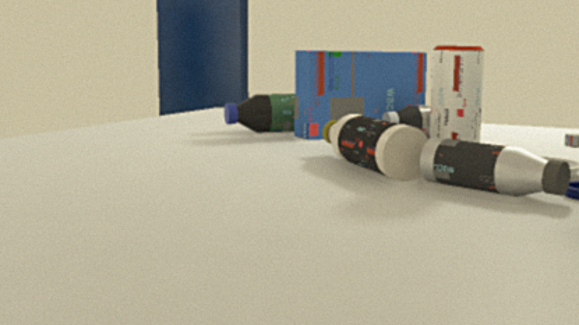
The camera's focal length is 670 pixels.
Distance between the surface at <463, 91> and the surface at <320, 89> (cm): 30.3
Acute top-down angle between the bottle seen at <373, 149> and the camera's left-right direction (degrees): 69
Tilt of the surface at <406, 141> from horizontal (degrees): 90
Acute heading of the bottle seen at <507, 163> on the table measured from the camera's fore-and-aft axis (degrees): 44
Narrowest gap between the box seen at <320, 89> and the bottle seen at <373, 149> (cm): 12.1
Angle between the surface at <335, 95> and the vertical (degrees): 0
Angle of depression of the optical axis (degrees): 10
